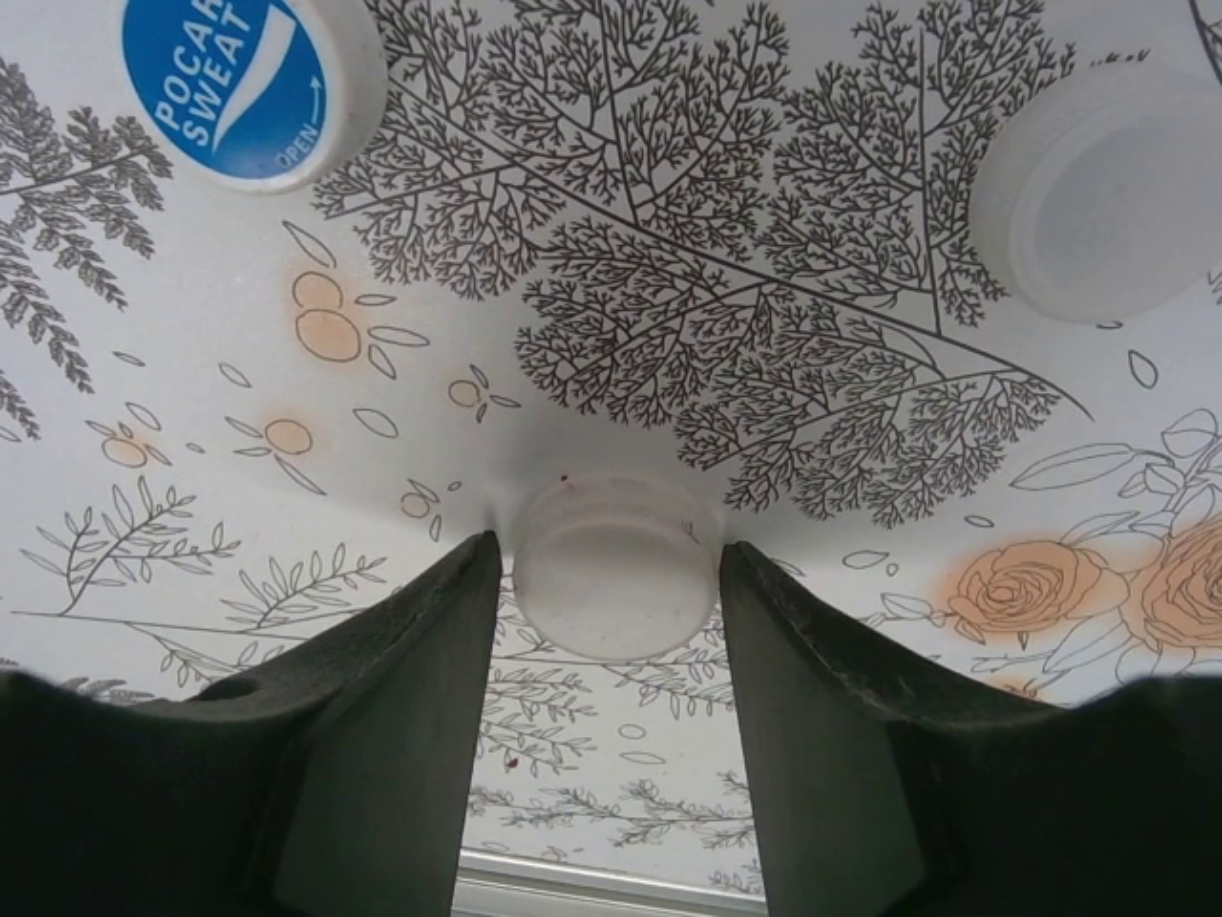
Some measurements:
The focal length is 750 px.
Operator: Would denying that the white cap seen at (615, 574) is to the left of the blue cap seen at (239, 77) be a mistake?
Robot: no
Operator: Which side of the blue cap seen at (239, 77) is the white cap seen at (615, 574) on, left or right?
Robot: right
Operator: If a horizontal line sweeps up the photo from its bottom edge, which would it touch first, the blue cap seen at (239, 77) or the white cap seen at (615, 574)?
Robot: the white cap
